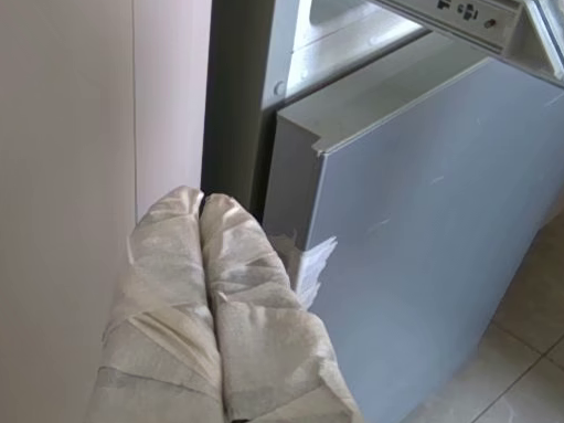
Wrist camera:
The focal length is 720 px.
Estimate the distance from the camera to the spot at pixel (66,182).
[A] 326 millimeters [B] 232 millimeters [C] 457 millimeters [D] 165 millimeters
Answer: C
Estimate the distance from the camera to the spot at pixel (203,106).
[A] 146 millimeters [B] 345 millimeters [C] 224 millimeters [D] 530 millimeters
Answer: D
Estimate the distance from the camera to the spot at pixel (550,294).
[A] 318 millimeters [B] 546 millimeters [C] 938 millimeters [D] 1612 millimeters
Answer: D
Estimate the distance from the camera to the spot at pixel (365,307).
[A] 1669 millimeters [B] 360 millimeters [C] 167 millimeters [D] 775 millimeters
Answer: D
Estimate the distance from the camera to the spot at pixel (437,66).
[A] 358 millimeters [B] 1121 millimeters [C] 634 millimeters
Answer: C
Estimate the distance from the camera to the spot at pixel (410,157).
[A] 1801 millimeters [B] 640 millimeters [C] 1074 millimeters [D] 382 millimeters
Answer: B
